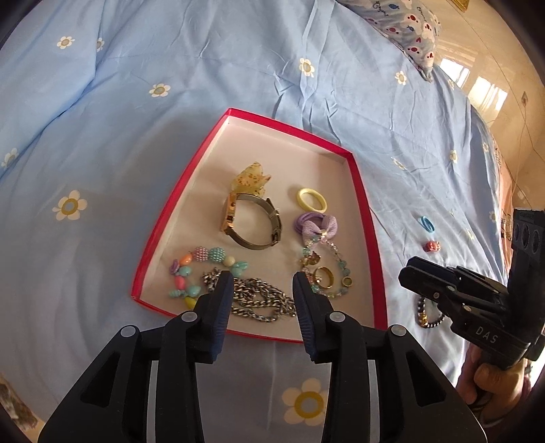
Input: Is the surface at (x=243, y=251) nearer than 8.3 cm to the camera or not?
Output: No.
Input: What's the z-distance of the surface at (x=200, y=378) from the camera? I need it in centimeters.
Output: The camera is 12.1 cm from the surface at (x=200, y=378).
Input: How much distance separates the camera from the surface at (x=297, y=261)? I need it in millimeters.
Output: The depth is 196 mm.
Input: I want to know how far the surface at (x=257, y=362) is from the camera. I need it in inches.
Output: 5.4 in from the camera.
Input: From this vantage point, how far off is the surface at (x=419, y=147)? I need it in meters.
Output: The surface at (x=419, y=147) sits about 0.470 m away.
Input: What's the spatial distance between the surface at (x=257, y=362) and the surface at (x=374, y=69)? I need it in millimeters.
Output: Around 663 mm, point to point.
